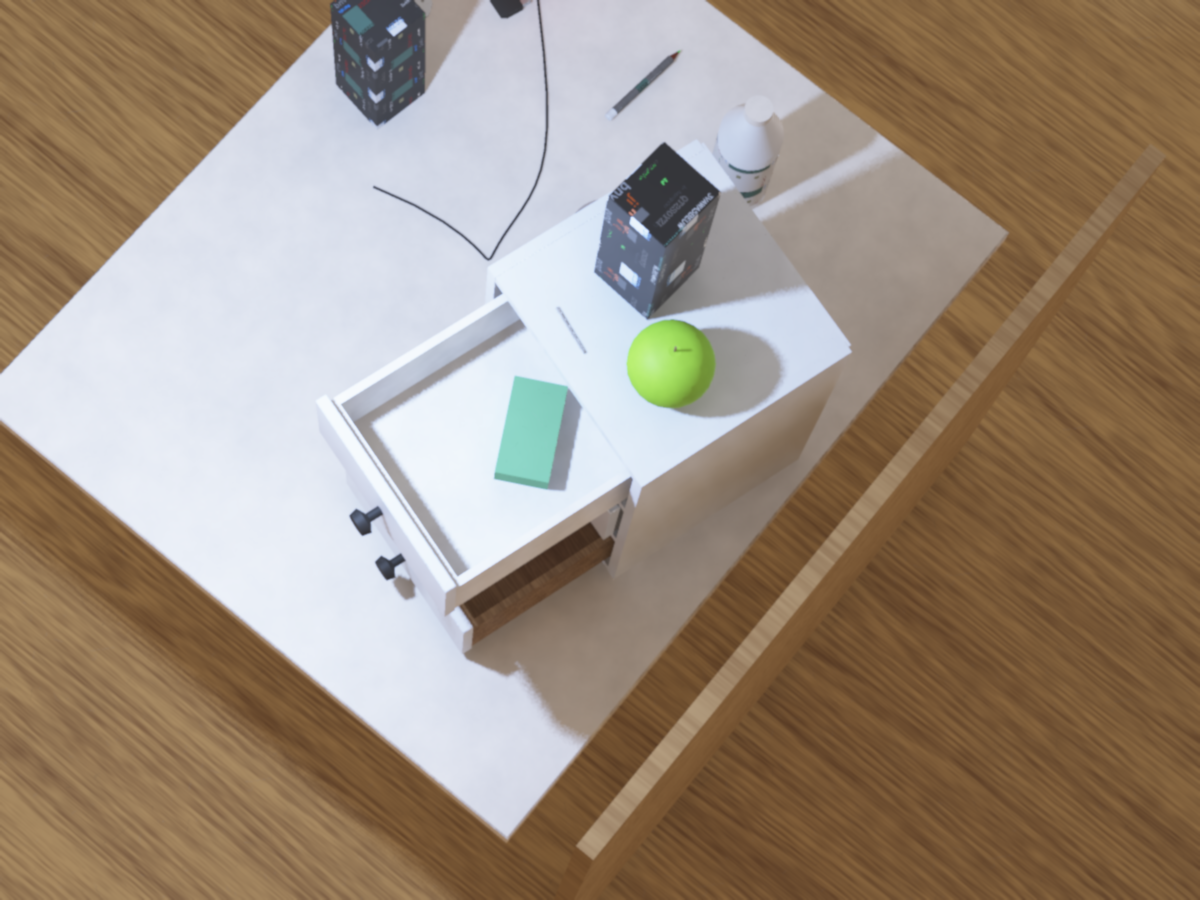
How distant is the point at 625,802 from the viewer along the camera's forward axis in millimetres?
2421

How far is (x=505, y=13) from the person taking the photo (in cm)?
300.6

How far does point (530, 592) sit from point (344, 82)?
0.63 meters

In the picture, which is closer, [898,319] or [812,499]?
[898,319]

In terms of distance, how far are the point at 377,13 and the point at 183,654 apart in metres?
1.04

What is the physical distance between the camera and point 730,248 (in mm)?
2559

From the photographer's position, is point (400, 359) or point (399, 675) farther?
point (399, 675)

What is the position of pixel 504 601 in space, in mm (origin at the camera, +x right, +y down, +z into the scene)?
(-98, 155, 2726)

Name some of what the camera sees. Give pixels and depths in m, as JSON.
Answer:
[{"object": "block", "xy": [530, 432], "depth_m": 2.588}]

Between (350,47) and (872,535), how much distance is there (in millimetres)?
767

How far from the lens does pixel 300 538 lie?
111.44 inches

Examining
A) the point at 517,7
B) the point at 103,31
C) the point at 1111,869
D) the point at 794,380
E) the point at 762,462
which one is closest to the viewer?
the point at 794,380

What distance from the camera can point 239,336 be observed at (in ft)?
9.48

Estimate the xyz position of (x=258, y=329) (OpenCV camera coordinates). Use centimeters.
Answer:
(-37.1, -13.1, 289.3)

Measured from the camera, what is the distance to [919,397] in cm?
362.9

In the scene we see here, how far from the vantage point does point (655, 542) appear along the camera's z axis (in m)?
2.80

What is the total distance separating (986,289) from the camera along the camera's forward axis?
368.0cm

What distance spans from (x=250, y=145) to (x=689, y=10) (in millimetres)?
522
